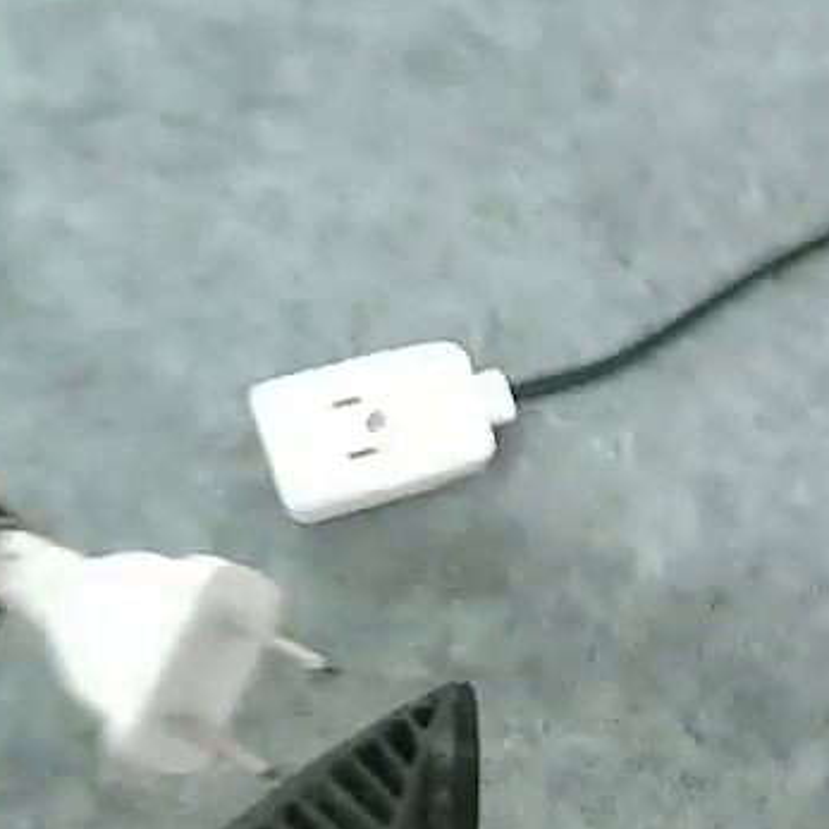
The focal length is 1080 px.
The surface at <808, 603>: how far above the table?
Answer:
Approx. 0.0 centimeters.
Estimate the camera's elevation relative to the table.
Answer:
Approx. 25.8 centimeters.
